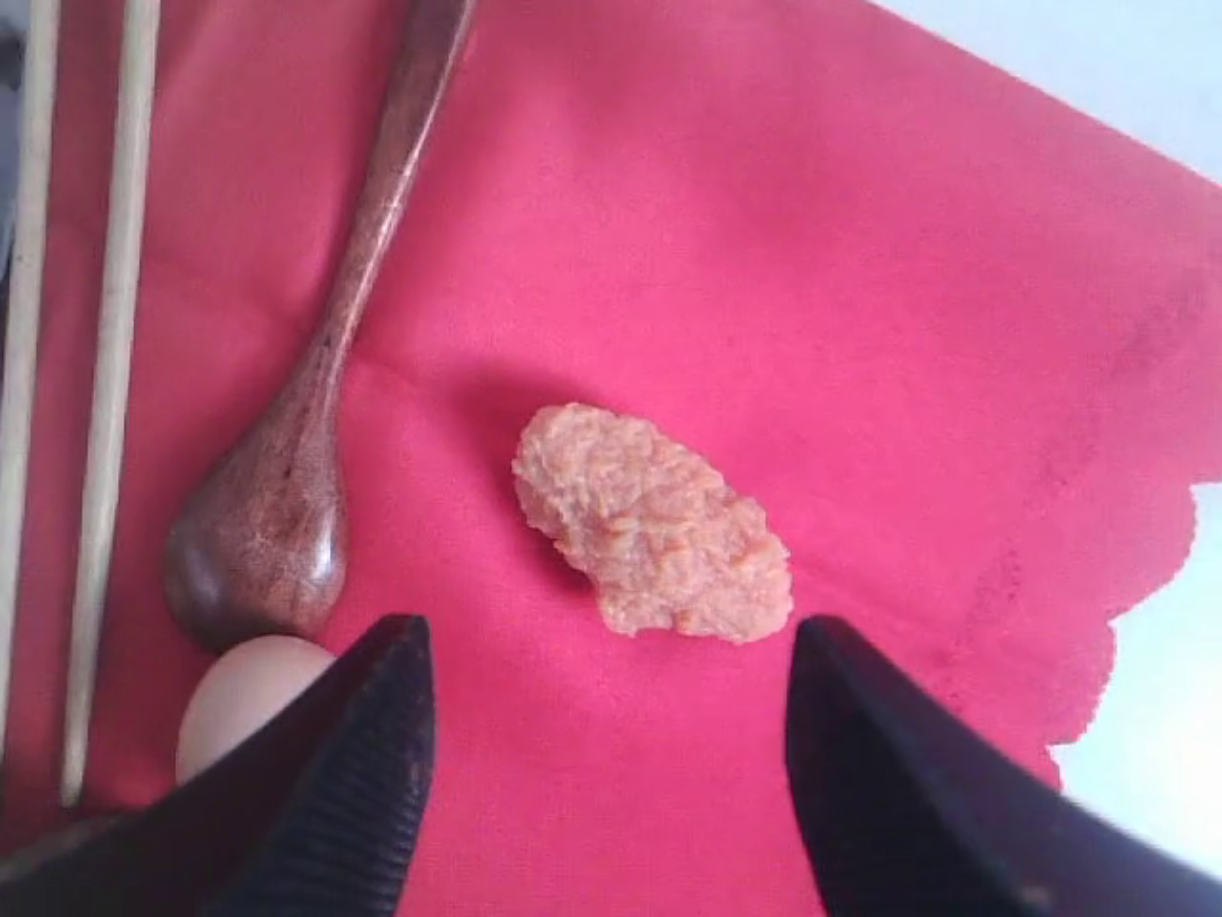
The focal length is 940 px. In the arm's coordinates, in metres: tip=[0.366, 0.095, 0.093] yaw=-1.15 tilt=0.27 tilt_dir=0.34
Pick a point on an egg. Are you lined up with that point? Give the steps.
Egg: pixel (260, 677)
Where the gripper would land: (598, 542)
Error right in the image ≈ -0.069 m
Error up in the image ≈ -0.027 m
Image right, in the arm's axes = (cos(yaw), sin(yaw)) = (cos(-1.15), sin(-1.15)) = (0.408, -0.913)
Image up, in the arm's axes = (-sin(yaw), cos(yaw)) = (0.913, 0.408)
Move = error right × image right + error up × image up = -0.069 × (0.408, -0.913) + (-0.027) × (0.913, 0.408) = (-0.053, 0.052) m
New position = tip + move = (0.366, 0.095) + (-0.053, 0.052) = (0.313, 0.147) m
Length of the move = √((-0.053)² + 0.052²) = 0.074 m
Lined up (within 0.02 m)? 0.074 ≥ 0.02, so no
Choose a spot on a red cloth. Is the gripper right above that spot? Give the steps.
Red cloth: pixel (783, 230)
Where the gripper would land: (598, 542)
Error right in the image ≈ 0.043 m
Error up in the image ≈ 0.071 m
Image right, in the arm's axes = (cos(yaw), sin(yaw)) = (cos(-1.15), sin(-1.15)) = (0.408, -0.913)
Image up, in the arm's axes = (-sin(yaw), cos(yaw)) = (0.913, 0.408)
Move = error right × image right + error up × image up = 0.043 × (0.408, -0.913) + 0.071 × (0.913, 0.408) = (0.082, -0.010) m
New position = tip + move = (0.366, 0.095) + (0.082, -0.010) = (0.448, 0.085) m
Length of the move = √(0.082² + (-0.010)²) = 0.083 m
Lined up (within 0.02 m)? 0.083 ≥ 0.02, so no
